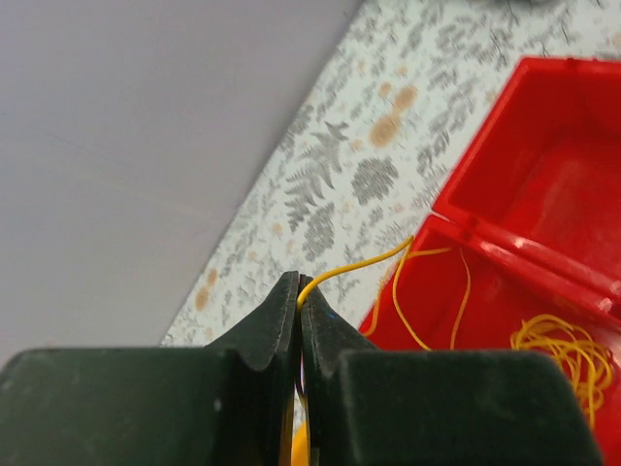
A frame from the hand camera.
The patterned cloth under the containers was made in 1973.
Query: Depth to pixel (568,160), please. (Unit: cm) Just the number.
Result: 28.5
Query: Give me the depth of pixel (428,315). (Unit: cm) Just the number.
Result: 30.5
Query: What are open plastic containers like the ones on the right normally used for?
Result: Holding and sorting small items
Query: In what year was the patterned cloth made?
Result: 1973
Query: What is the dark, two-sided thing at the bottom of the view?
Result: It is a gripper with its two fingers close together.
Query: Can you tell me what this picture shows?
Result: A dark gripper holds a thin yellow strand near red plastic containers on a light surface with a printed leaf-like pattern.
